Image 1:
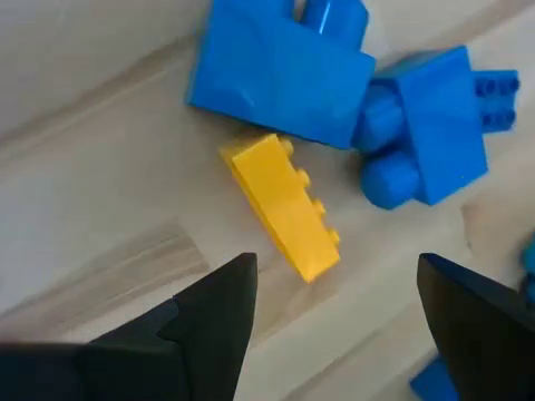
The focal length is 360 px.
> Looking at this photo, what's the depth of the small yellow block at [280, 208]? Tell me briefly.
Around 14.2 cm.
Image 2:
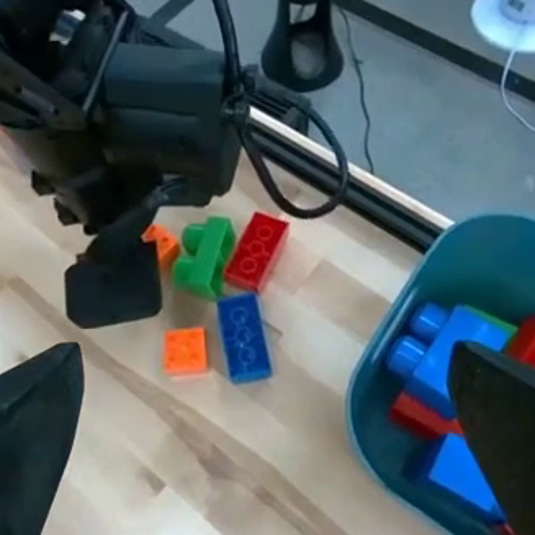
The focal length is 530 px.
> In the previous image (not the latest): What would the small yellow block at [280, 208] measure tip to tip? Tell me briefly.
Looks like 6.5 cm.
